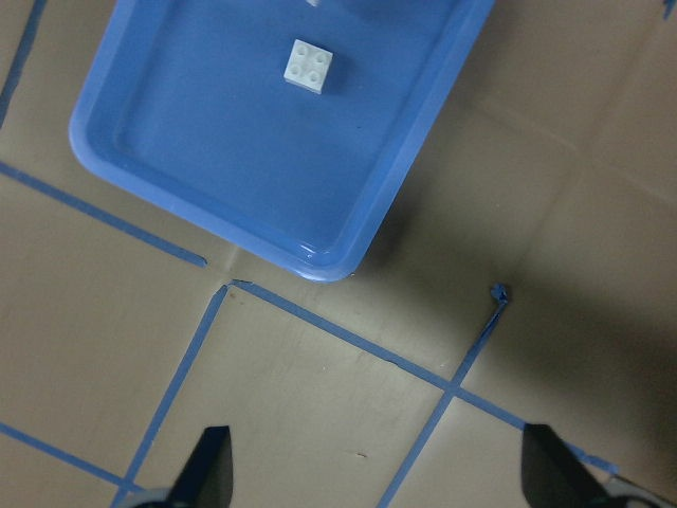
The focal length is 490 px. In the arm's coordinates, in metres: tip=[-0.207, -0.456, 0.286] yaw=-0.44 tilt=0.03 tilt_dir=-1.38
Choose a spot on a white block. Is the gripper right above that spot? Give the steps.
White block: pixel (309, 62)
Where the gripper would land: (352, 275)
Error right in the picture: about -0.031 m
Error up in the picture: about 0.182 m
Picture right, in the arm's axes = (cos(yaw), sin(yaw)) = (cos(-0.44), sin(-0.44)) = (0.905, -0.426)
Picture up, in the arm's axes = (-sin(yaw), cos(yaw)) = (0.426, 0.905)
Move = error right * picture right + error up * picture up = -0.031 * (0.905, -0.426) + 0.182 * (0.426, 0.905) = (0.049, 0.178) m
Goal = tip + move = (-0.207, -0.456) + (0.049, 0.178) = (-0.158, -0.278) m
Distance to move = sqrt(0.049^2 + 0.178^2) = 0.185 m
Lined up (within 0.02 m)? 0.185 >= 0.02, so no
